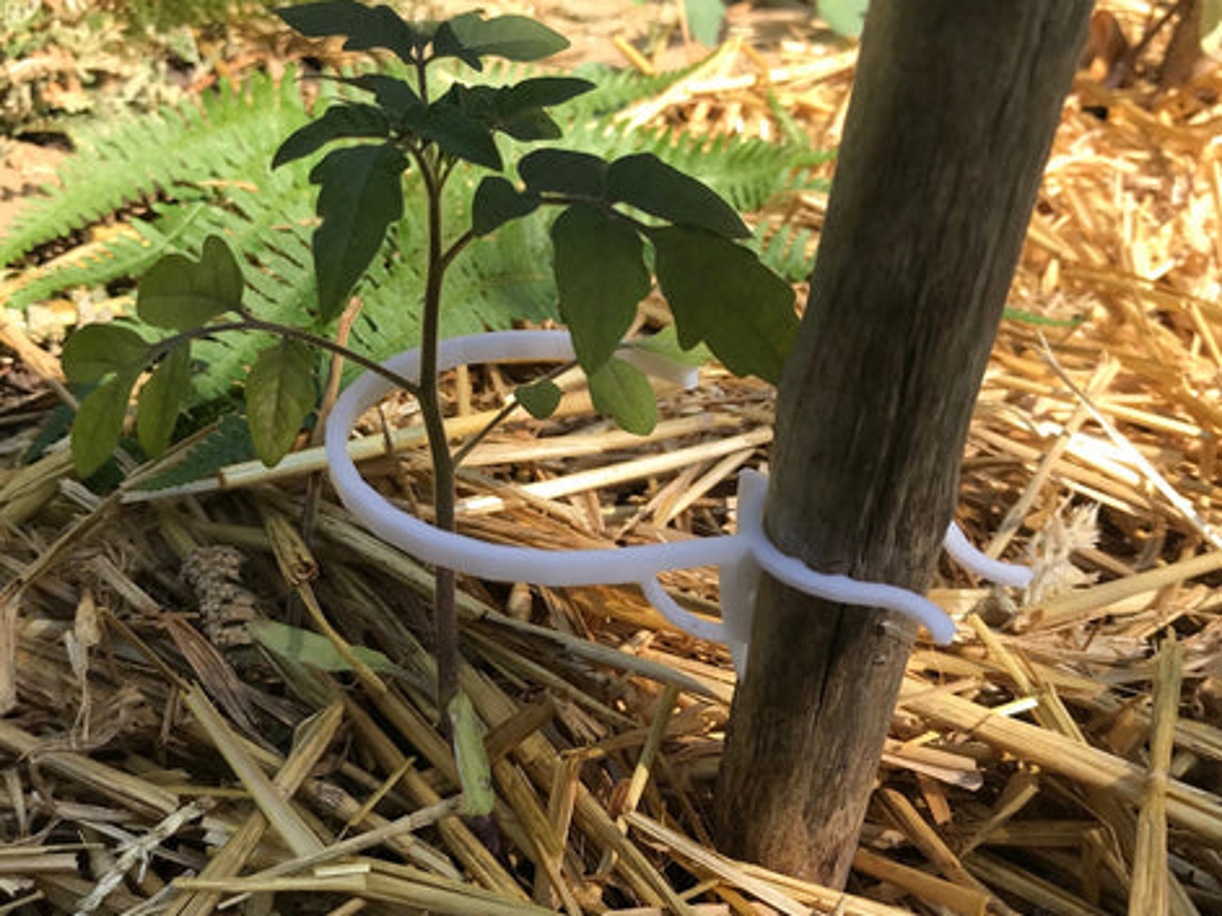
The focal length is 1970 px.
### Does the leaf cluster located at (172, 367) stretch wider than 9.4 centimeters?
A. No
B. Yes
A. No

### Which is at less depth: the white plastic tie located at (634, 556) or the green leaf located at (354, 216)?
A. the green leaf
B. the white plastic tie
A. the green leaf

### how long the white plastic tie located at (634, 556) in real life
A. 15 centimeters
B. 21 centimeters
A. 15 centimeters

